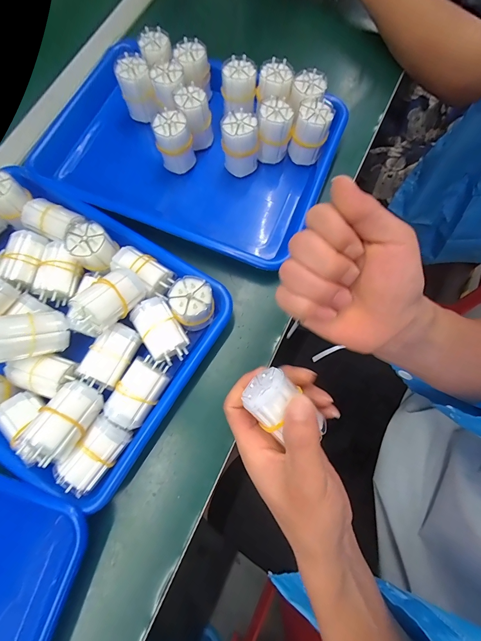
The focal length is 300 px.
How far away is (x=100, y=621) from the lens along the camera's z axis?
10.28 inches

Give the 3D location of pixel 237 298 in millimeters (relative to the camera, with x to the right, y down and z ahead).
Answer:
(-3, -24, 336)

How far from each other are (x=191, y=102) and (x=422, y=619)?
50.5 centimetres

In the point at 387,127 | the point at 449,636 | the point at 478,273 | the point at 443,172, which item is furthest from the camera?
the point at 478,273

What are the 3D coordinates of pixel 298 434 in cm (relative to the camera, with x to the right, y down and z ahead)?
(3.9, 7.6, 19.9)

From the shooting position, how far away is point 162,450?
295 mm

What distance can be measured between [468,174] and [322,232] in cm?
50.9

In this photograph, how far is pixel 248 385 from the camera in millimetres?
237

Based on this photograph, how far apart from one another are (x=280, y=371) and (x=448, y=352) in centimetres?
16.2

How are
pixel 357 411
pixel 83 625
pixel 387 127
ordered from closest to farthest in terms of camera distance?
pixel 83 625 < pixel 357 411 < pixel 387 127

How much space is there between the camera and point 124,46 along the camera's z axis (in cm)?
40.1

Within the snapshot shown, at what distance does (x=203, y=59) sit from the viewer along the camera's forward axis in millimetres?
351

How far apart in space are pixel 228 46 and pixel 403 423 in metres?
0.74

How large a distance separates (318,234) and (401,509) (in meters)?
0.34

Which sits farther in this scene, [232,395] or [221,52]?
[221,52]

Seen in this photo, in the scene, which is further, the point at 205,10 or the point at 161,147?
the point at 205,10

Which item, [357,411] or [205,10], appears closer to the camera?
[357,411]

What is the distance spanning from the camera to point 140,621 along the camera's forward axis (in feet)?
0.85

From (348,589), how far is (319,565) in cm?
3.6

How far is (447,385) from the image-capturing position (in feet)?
0.99

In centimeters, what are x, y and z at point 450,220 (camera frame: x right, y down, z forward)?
(41.3, -19.8, 59.1)

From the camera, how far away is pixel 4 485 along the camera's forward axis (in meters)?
0.26

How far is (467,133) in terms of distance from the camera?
18.86 inches
